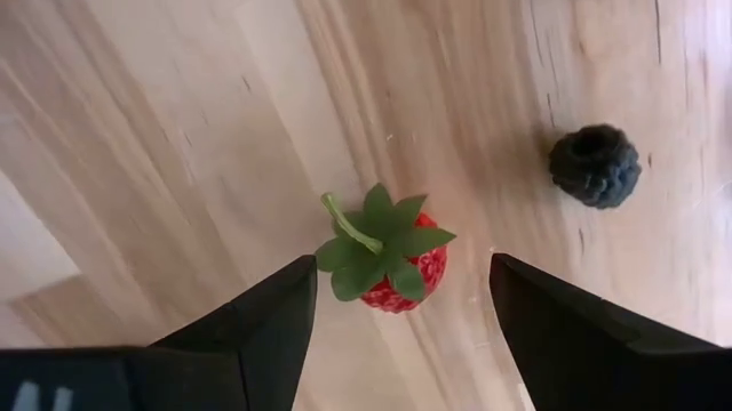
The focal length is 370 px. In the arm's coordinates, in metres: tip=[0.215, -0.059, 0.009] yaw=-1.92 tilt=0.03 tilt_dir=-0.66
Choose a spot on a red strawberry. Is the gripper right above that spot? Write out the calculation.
Red strawberry: pixel (394, 268)
Going straight down, the gripper lands at: (407, 262)
Offset right in the image ≈ -0.004 m
Offset up in the image ≈ -0.003 m
Image right, in the arm's axes = (cos(yaw), sin(yaw)) = (cos(-1.92), sin(-1.92)) = (-0.342, -0.940)
Image up, in the arm's axes = (-sin(yaw), cos(yaw)) = (0.940, -0.342)
Move = offset right × image right + offset up × image up = -0.004 × (-0.342, -0.940) + (-0.003) × (0.940, -0.342) = (-0.001, 0.005) m
Goal = tip + move = (0.215, -0.059) + (-0.001, 0.005) = (0.214, -0.054) m
Distance to move = √((-0.001)² + 0.005²) = 0.005 m
Lined up (within 0.02 m)? 0.005 < 0.02, so yes
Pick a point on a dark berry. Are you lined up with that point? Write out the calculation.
Dark berry: pixel (591, 166)
Going straight down, the gripper lands at: (407, 262)
Offset right in the image ≈ 0.051 m
Offset up in the image ≈ 0.030 m
Image right, in the arm's axes = (cos(yaw), sin(yaw)) = (cos(-1.92), sin(-1.92)) = (-0.342, -0.940)
Image up, in the arm's axes = (-sin(yaw), cos(yaw)) = (0.940, -0.342)
Move = offset right × image right + offset up × image up = 0.051 × (-0.342, -0.940) + 0.030 × (0.940, -0.342) = (0.011, -0.058) m
Goal = tip + move = (0.215, -0.059) + (0.011, -0.058) = (0.226, -0.117) m
Distance to move = √(0.011² + (-0.058)²) = 0.059 m
Lined up (within 0.02 m)? 0.059 ≥ 0.02, so no
